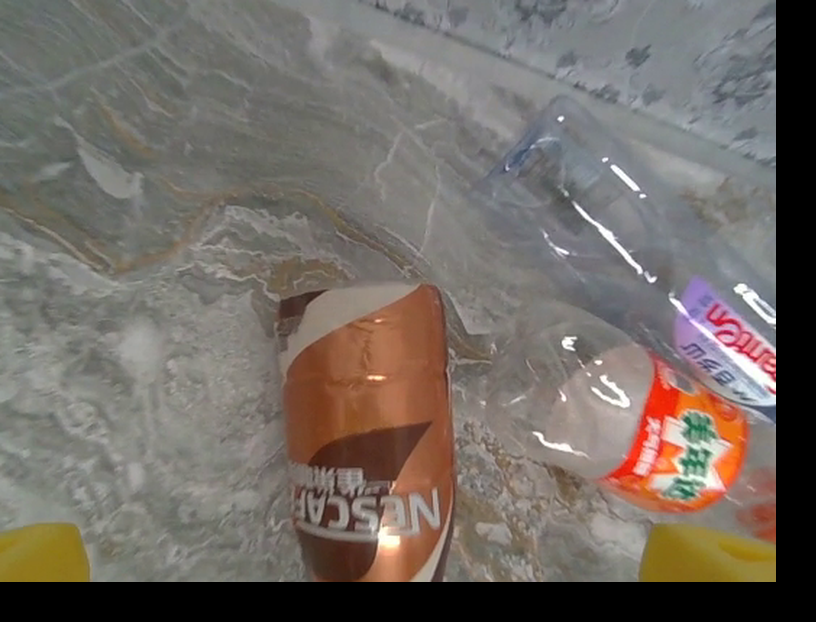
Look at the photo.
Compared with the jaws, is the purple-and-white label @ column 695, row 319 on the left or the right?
Right
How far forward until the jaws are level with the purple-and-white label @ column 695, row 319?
0.132 m
